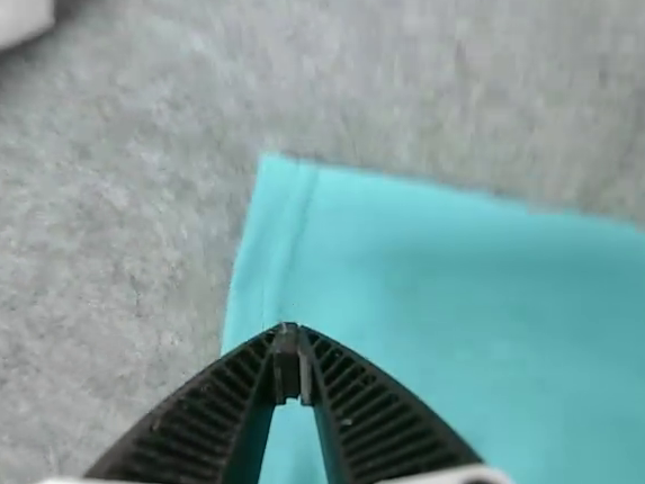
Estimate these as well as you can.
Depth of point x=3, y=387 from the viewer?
0.182 m.
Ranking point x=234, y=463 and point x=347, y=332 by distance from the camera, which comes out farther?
Point x=347, y=332.
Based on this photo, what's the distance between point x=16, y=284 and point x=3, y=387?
0.038 m.
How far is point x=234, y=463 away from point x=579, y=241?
0.141 m.
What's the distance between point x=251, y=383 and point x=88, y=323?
0.101 m.
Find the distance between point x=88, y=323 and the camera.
0.181 m.
